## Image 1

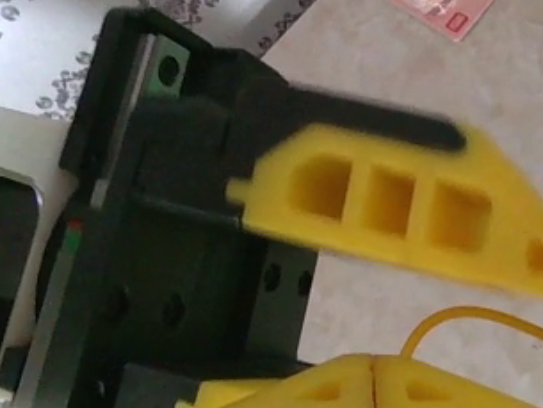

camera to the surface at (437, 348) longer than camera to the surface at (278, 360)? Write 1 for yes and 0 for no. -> 1
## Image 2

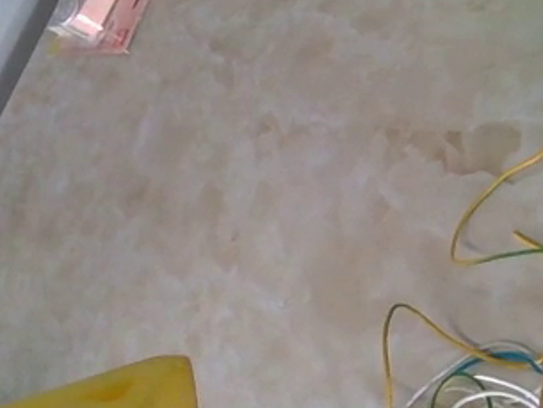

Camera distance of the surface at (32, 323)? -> 519 millimeters
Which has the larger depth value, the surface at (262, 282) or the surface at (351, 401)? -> the surface at (262, 282)
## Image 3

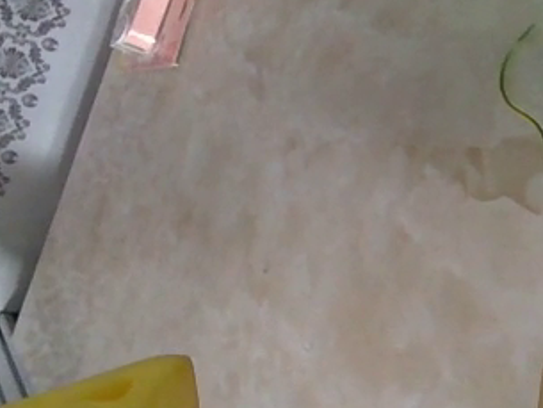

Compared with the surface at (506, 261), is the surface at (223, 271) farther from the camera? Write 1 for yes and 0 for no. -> 1
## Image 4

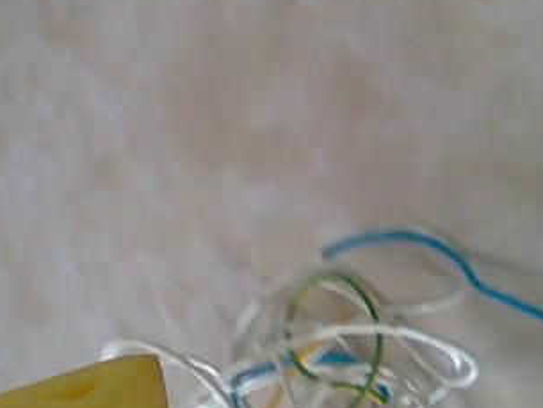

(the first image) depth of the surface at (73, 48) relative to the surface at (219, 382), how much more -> 541 millimeters
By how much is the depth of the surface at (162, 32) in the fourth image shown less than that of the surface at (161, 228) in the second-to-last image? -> 242 millimeters
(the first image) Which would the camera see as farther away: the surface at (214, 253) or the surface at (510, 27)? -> the surface at (510, 27)
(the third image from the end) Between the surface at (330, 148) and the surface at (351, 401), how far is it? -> 128 millimeters
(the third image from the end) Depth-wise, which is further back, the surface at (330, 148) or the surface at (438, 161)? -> the surface at (330, 148)
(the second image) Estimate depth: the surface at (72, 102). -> 594 millimeters
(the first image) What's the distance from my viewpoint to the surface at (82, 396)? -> 128 millimeters
